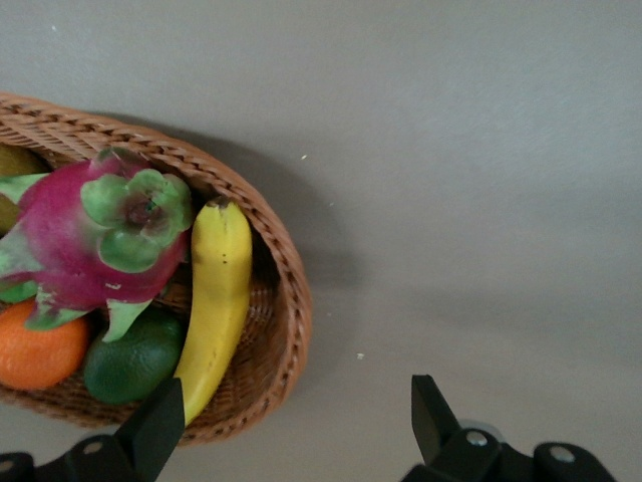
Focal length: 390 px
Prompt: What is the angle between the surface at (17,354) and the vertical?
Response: Roughly 69 deg.

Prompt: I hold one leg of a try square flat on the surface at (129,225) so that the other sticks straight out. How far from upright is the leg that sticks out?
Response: Roughly 39 deg.

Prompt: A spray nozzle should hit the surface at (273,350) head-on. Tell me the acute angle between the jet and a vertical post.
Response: Roughly 59 deg.

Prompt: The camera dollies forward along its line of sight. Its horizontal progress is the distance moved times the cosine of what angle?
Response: Roughly 74 deg.

